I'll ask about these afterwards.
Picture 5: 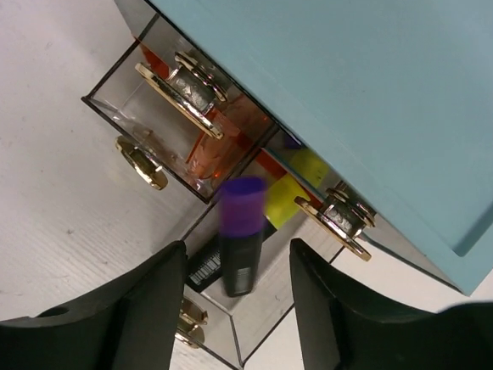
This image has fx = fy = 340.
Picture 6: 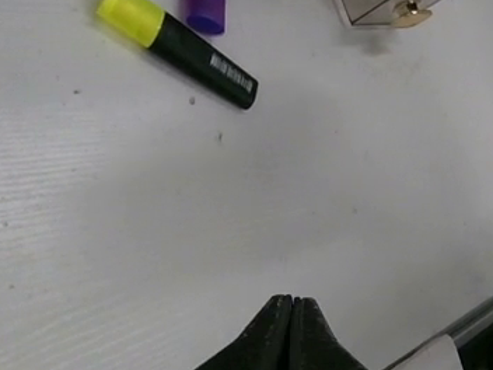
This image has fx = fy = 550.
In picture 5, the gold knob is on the left.
